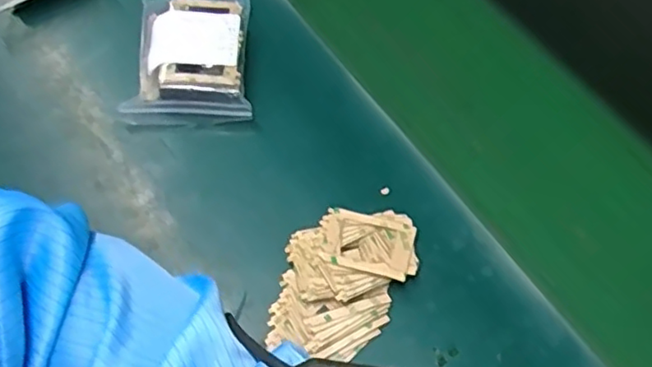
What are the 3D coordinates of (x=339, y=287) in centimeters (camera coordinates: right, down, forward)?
(0.7, 6.1, 36.8)

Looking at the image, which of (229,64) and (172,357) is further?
(229,64)

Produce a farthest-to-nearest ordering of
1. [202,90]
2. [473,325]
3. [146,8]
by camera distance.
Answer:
1. [146,8]
2. [202,90]
3. [473,325]

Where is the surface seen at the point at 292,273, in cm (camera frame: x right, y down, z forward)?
(-2.1, 5.5, 37.7)

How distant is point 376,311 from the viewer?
14.45 inches

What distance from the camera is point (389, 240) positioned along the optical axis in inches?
15.18

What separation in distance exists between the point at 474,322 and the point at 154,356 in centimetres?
19.9

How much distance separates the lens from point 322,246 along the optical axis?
38.0 centimetres

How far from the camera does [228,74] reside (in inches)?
16.59

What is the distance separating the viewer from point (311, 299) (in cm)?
36.7

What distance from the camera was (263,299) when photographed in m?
0.377

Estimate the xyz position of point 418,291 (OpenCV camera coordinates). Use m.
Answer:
(0.054, 0.064, 0.375)

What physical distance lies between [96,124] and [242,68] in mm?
113

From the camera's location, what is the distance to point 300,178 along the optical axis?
42.1 centimetres

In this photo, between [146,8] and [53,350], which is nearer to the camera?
[53,350]

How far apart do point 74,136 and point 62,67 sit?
5.8cm

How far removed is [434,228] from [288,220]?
93 mm

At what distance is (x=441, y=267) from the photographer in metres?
0.385

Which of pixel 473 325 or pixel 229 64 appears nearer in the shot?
pixel 473 325

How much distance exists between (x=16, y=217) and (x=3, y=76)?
0.273 meters

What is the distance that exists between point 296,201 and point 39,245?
18.1 cm

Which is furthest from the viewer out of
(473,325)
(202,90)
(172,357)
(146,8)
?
(146,8)

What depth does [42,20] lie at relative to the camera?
49.7 centimetres
